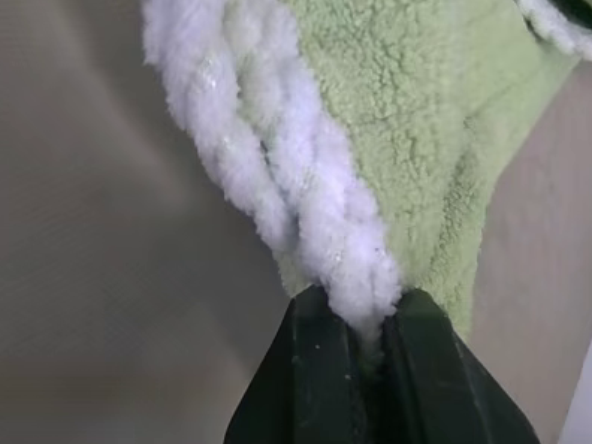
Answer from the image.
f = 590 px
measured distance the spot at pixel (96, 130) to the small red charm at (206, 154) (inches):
No small red charm in view
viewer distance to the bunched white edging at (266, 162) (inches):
3
